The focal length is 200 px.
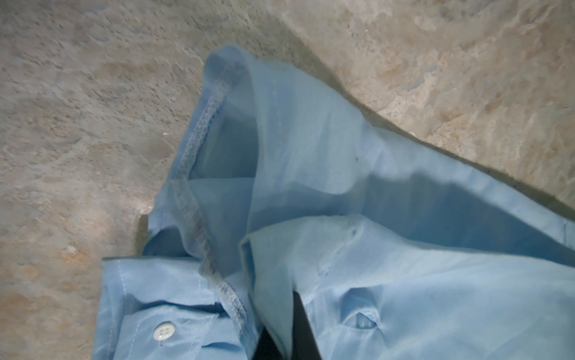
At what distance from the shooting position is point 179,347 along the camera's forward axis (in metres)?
0.128

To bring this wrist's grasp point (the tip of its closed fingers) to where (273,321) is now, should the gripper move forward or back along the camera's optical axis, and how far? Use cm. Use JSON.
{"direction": "back", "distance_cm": 2.2}

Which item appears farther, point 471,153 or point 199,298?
point 471,153

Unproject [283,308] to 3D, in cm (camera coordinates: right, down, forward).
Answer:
(0.0, 4.3, 7.3)

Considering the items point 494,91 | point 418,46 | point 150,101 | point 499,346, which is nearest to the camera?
point 150,101

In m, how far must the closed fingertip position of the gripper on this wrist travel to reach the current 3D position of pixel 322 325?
0.062

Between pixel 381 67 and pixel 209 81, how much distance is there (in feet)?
0.356

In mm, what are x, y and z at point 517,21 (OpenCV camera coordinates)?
(171, -110, 147)

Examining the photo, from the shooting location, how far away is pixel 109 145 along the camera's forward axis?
4.26 inches

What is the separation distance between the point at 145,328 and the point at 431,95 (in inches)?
9.17

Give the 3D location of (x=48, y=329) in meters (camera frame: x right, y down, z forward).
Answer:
(-0.147, 0.085, 0.125)

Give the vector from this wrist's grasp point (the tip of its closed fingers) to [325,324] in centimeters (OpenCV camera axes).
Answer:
(2.9, 3.8, 4.2)

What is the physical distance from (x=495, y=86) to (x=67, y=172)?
29.3 centimetres

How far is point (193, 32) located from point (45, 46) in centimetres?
6.5

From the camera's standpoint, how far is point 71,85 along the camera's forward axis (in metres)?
0.098

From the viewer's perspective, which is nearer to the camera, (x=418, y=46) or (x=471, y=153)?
(x=418, y=46)

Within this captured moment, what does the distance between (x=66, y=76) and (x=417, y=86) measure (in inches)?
8.05

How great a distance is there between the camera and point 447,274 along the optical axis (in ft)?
0.541

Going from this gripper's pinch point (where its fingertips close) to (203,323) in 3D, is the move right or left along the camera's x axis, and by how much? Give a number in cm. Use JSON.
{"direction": "left", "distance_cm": 4.9}

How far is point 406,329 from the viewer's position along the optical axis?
0.165m

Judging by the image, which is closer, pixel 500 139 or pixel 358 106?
pixel 358 106

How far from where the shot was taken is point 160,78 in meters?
0.106

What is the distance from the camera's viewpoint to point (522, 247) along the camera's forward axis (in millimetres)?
181

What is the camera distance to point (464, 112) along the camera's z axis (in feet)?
0.515

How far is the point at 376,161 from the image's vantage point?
0.444 feet

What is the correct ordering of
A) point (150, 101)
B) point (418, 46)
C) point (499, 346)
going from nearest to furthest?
point (150, 101)
point (418, 46)
point (499, 346)

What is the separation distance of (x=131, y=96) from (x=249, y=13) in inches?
2.93
